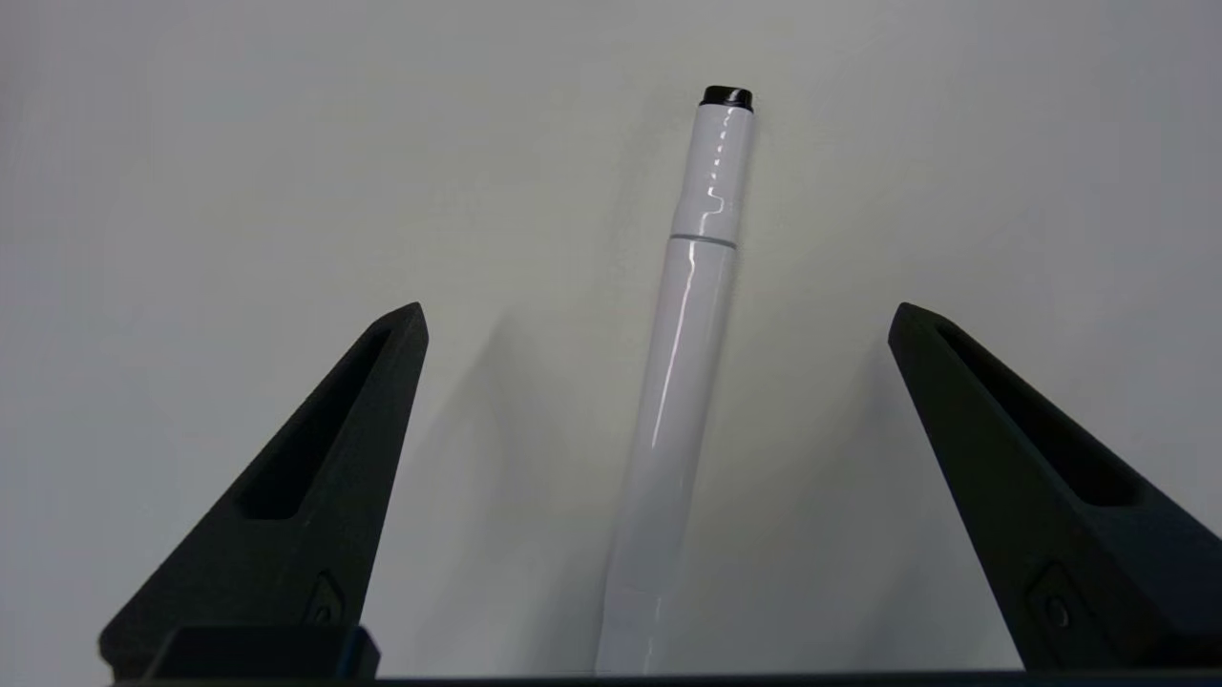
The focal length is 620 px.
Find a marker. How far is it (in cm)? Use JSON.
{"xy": [702, 246], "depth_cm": 15.3}
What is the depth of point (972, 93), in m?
0.150
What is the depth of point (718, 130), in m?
0.151
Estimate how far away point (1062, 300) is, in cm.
14.5
